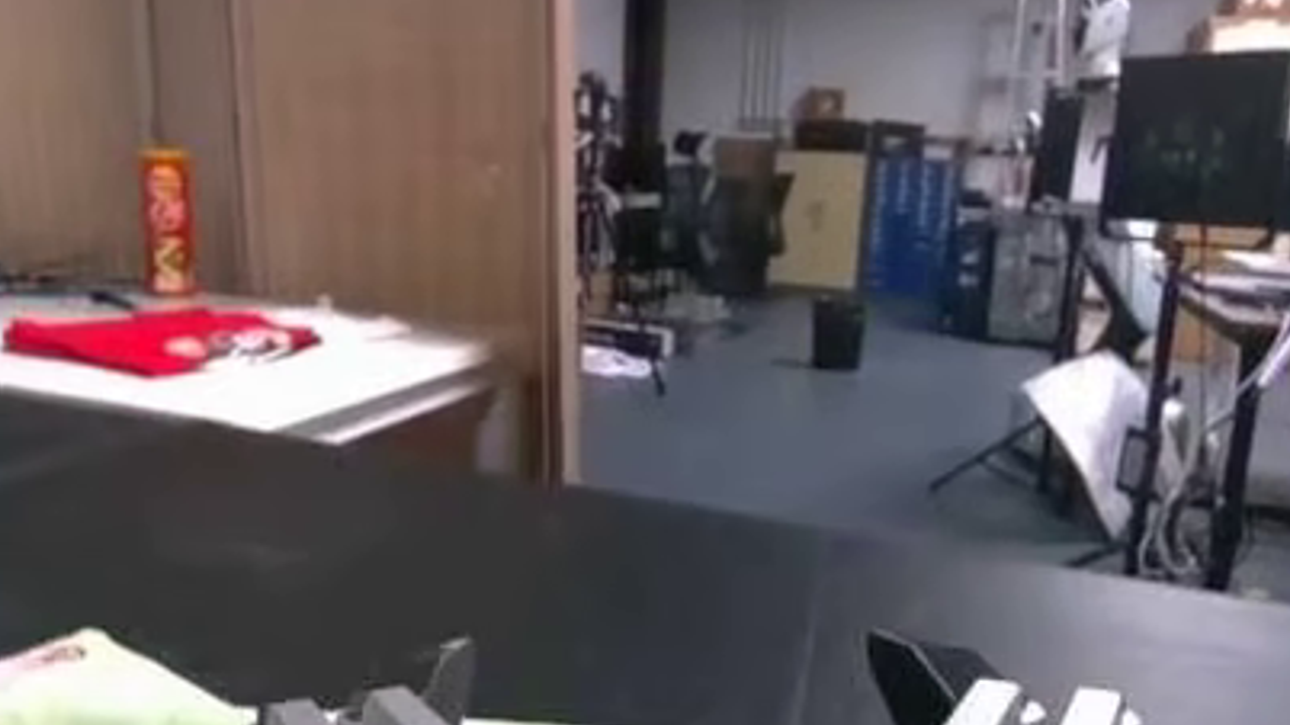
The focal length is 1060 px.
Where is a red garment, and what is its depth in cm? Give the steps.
Location: (158, 344)
Edge pixels: (11, 352), (312, 333)
Size in pixels = √((312 - 11)² + (352 - 333)²) = 302 px
Real size ≈ 30.3 cm
Distance = focal length × real size / size in pixels = 1060 × 30.3 / 302 = 106.4 cm
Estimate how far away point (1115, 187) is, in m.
2.094
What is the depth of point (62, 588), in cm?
53.6
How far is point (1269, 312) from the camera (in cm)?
202.2
